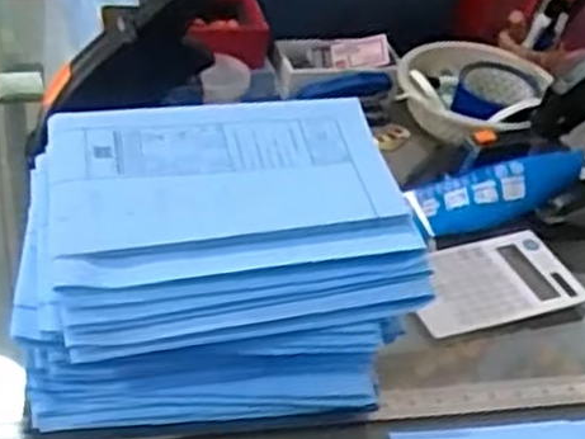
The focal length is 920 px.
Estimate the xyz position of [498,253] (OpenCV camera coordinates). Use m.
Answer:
(0.214, 0.036, 0.987)

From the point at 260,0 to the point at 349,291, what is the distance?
1.932 feet

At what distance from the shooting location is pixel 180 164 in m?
0.790

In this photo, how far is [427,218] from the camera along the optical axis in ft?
3.399

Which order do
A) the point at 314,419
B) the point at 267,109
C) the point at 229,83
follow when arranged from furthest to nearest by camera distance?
the point at 229,83, the point at 267,109, the point at 314,419

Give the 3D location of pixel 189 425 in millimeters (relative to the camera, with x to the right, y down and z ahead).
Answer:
(-87, 173, 760)

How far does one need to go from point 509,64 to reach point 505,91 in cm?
4.0

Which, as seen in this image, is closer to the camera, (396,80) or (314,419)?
(314,419)

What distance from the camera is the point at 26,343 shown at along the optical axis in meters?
0.723

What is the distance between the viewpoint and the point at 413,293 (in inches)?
29.49

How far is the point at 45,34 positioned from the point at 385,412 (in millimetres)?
787

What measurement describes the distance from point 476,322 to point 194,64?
0.396m

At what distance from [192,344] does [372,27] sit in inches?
26.40

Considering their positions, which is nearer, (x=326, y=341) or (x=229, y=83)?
(x=326, y=341)

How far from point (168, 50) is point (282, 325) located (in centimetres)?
37.4

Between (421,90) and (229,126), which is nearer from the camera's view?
(229,126)

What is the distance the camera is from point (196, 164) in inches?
31.20

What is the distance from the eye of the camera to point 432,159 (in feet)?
3.698

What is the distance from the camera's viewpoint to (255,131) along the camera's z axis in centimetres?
84.7

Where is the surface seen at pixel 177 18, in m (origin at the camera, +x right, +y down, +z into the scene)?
(-0.119, -0.205, 0.946)

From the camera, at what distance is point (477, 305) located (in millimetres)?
914

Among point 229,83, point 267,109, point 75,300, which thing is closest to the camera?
point 75,300

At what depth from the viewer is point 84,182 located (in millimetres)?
788
